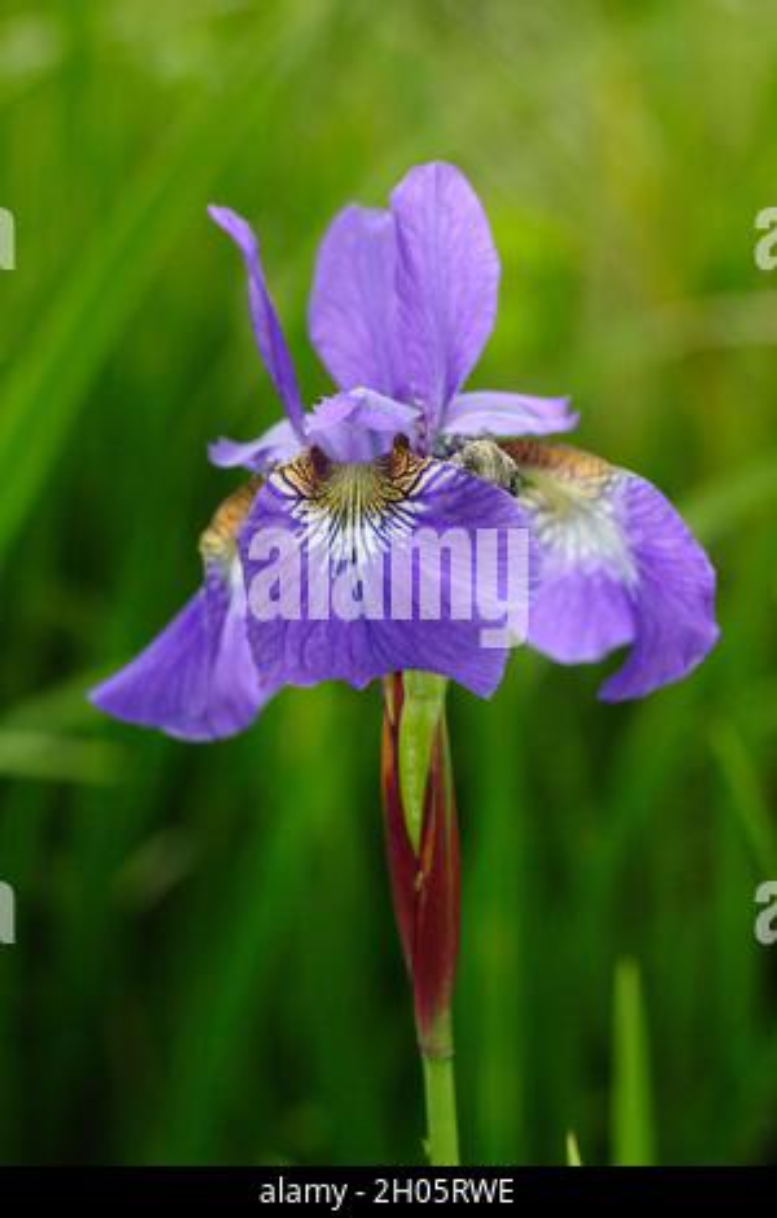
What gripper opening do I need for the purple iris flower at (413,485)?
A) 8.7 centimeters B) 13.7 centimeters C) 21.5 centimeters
A)
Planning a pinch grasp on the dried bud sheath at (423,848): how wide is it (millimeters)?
9 millimeters.
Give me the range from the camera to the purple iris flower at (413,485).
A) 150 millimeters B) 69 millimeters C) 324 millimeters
C)
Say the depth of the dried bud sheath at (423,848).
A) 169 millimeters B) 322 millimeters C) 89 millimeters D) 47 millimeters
B)
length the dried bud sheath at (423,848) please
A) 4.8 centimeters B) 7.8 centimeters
A)
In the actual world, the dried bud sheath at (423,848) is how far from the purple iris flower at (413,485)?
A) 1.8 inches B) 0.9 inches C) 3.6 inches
A)
